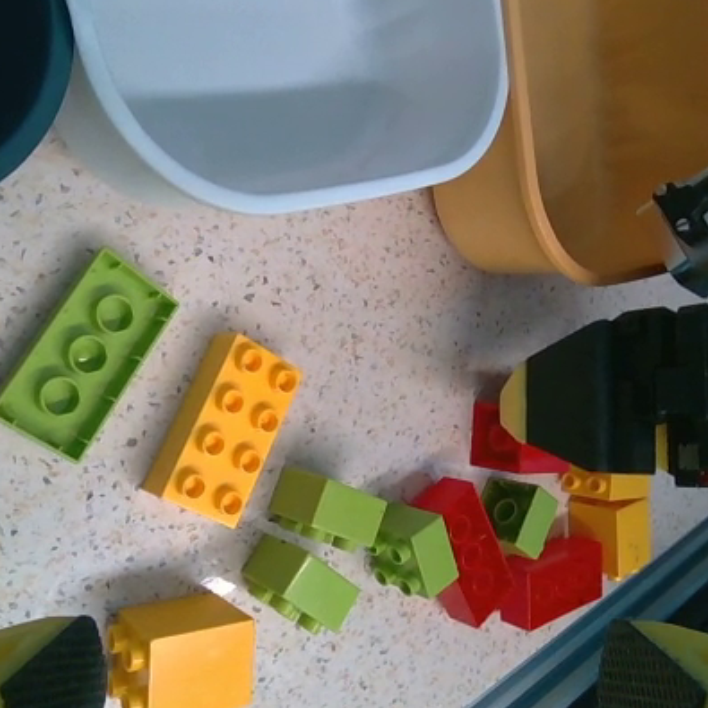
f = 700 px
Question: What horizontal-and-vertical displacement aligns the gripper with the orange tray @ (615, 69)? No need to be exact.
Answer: Right by 6 inches, up by 2 inches

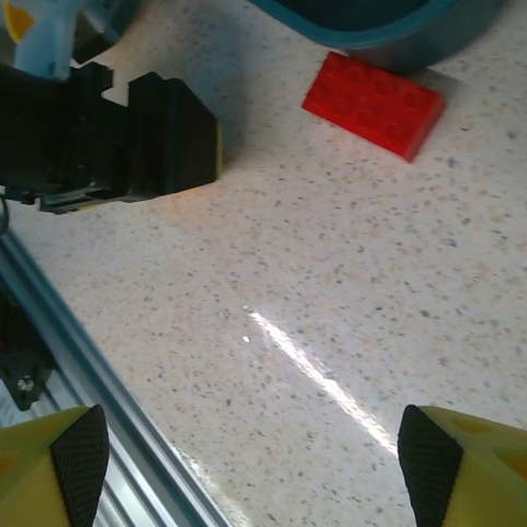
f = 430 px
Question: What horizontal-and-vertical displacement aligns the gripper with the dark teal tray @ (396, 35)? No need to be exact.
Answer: Right by 2 inches, up by 3 inches

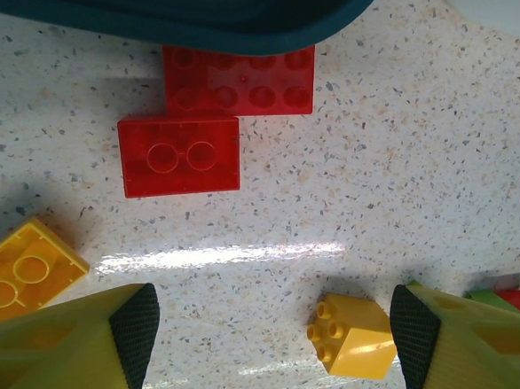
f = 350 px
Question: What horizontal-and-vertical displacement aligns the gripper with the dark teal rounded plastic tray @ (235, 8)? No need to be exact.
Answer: Left by 1 inch, up by 3 inches

